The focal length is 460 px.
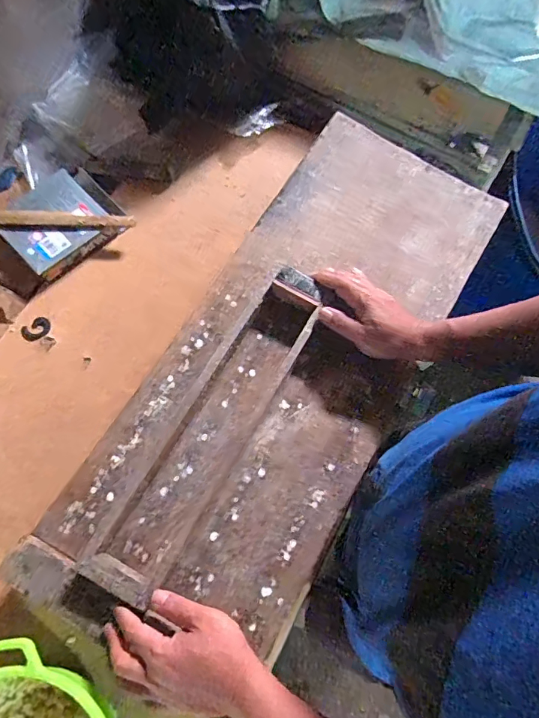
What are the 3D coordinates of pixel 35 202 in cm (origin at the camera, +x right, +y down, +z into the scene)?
(-36.2, -24.2, 73.7)

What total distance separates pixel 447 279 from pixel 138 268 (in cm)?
45.4

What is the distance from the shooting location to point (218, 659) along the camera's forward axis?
41.6cm

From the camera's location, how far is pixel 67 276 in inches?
27.58

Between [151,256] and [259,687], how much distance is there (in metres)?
0.578

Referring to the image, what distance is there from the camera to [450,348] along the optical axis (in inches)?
20.59

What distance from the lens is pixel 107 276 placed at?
2.309ft

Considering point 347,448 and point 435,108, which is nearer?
point 347,448

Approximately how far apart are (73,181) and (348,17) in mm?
535

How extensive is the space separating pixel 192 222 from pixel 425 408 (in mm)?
451

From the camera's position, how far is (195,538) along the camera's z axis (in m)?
0.523

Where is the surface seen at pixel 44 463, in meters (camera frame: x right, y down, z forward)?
(-0.292, 0.137, 0.602)

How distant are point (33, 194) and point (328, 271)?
0.488 metres

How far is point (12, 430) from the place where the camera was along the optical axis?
0.617 metres

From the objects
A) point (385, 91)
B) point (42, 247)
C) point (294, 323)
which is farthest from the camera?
point (385, 91)

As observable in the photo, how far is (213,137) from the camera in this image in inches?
30.05

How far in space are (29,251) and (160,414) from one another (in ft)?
1.096

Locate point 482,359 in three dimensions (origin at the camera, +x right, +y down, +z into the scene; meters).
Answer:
(0.245, 0.000, 0.516)

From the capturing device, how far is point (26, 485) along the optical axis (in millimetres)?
594

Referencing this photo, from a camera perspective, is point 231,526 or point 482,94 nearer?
point 231,526

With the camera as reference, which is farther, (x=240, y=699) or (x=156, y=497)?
(x=156, y=497)

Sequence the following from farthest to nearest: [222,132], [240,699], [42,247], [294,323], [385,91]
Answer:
1. [385,91]
2. [222,132]
3. [42,247]
4. [294,323]
5. [240,699]

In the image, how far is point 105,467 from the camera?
549 mm
